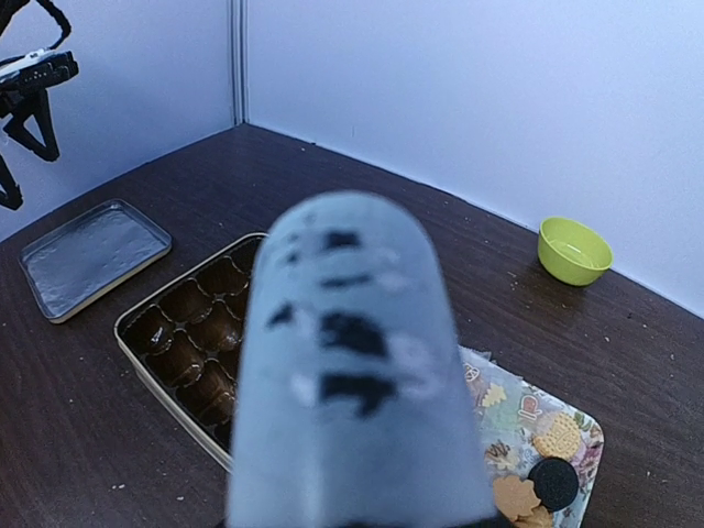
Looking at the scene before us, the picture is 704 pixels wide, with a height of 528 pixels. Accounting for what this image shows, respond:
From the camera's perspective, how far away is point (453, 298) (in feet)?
1.332

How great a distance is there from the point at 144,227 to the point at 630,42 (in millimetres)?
701

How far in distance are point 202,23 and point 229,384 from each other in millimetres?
699

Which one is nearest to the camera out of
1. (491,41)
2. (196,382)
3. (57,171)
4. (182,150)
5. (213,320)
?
(196,382)

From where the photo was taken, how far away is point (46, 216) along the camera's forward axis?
1.498 ft

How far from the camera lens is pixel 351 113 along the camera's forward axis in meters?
0.650

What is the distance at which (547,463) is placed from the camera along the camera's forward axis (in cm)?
24.5

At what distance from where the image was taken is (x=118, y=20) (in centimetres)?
46.0

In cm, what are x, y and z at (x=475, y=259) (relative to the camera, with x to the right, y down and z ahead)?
(15.2, -0.3, 46.6)

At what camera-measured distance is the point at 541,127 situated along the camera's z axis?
475 millimetres

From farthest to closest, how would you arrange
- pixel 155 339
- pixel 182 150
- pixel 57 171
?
1. pixel 182 150
2. pixel 57 171
3. pixel 155 339

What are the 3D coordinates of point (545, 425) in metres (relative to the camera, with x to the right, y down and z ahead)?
(0.162, 0.142, 0.273)

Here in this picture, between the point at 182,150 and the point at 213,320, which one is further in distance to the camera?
the point at 182,150

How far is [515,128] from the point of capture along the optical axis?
0.499 m

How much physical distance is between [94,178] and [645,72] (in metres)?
0.902

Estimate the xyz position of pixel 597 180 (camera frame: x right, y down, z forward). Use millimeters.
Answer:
(352, -118, 460)

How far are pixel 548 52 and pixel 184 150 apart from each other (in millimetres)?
646

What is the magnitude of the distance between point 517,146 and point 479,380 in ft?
1.215

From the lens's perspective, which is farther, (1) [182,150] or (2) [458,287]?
(1) [182,150]

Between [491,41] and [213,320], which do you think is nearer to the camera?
[213,320]

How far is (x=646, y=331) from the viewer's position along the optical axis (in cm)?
38.6

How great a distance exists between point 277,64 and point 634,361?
79.0 cm

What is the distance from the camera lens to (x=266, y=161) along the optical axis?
627mm
